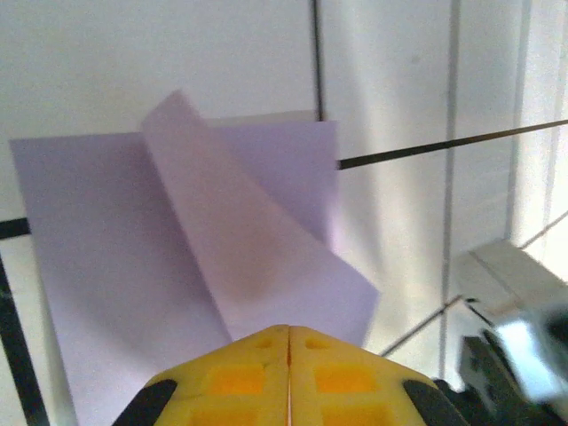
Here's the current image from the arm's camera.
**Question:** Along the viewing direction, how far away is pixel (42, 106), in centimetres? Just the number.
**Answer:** 7.4

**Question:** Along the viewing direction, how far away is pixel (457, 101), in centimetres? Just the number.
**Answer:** 19.0

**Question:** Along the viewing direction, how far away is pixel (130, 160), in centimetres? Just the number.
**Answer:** 8.8

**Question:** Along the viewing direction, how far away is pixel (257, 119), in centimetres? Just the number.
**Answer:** 11.0

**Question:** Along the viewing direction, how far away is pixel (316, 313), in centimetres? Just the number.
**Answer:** 14.1

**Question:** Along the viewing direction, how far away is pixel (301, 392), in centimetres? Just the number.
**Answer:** 6.1

